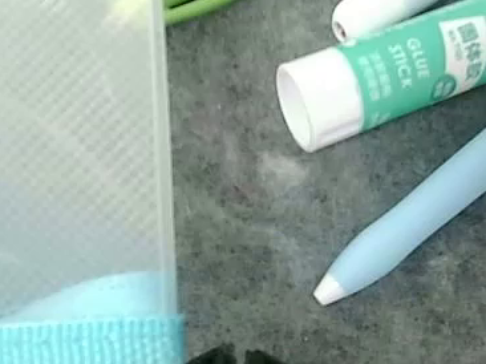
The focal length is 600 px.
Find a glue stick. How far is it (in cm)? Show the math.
Location: (348, 88)
Endpoints: (438, 10), (467, 89)
Apparent span = √((467 - 438)² + (89 - 10)²) = 84 px
True span ≈ 2.0 cm
Depth = focal length · true span / apparent span = 600 · 2.0 / 84 = 14.3 cm
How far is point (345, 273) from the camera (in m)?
0.138
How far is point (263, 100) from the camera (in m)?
0.143
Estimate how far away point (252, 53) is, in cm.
14.4
